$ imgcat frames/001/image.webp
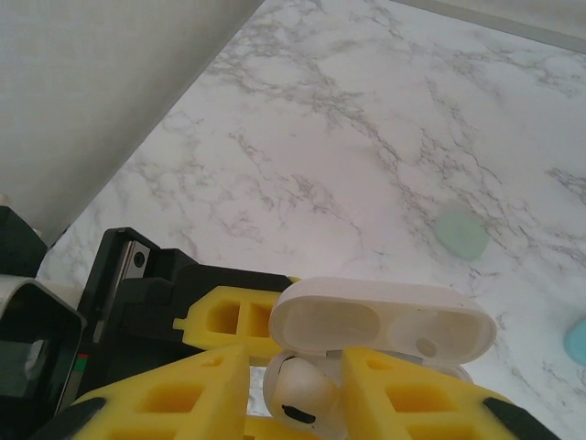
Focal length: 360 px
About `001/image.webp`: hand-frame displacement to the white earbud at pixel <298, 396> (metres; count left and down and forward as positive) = -0.001, +0.010, -0.003
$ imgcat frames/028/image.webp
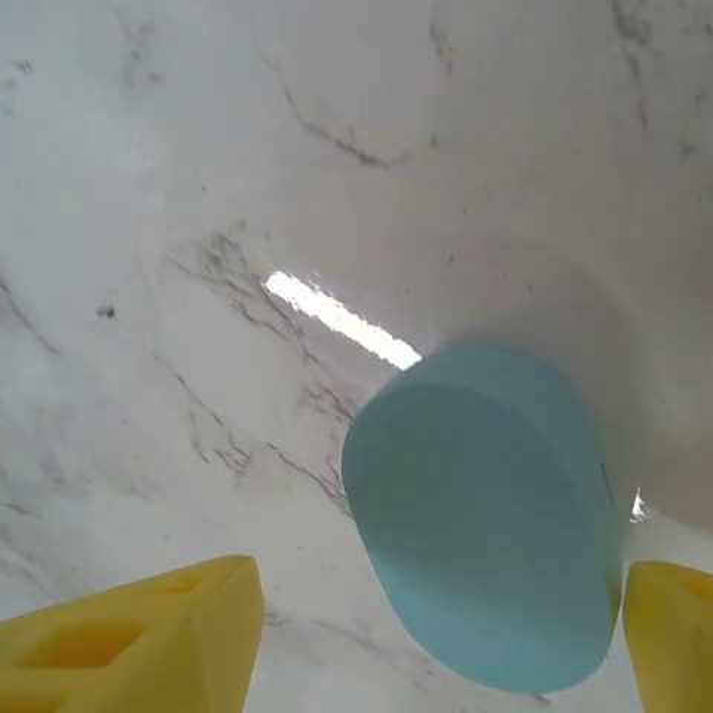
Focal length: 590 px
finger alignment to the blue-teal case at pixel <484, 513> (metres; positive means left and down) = -0.006, -0.019
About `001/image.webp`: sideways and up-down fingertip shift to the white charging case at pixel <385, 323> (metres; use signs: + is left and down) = -0.024, -0.007
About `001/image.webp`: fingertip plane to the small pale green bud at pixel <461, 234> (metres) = 0.304
